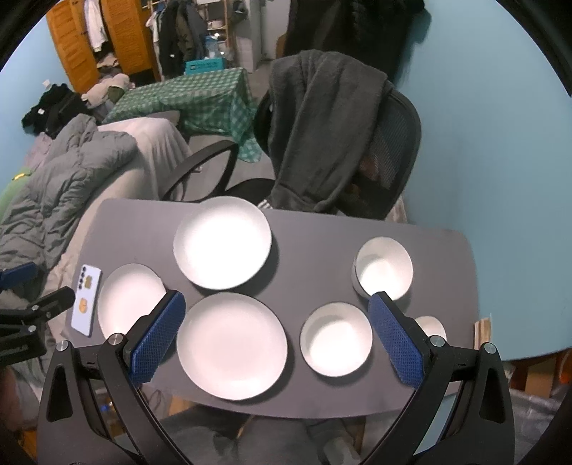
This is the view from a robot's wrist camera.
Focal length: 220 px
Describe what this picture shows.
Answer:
Several white dishes are spread out on a grey desk in a room with an office chair, a bed and hanging clothes, with dark gripper parts with blue pads at the lower edge.
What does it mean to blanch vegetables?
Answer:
Boil briefly, then cool in ice water
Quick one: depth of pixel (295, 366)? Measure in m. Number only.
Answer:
0.300
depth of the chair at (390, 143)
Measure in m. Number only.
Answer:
0.387
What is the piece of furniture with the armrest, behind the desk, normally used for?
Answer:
It is normally used for sitting on.
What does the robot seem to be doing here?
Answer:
It seems to be handling or arranging tableware on a desk.
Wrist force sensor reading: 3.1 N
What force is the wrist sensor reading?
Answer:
The wrist sensor reads 3.1 N.
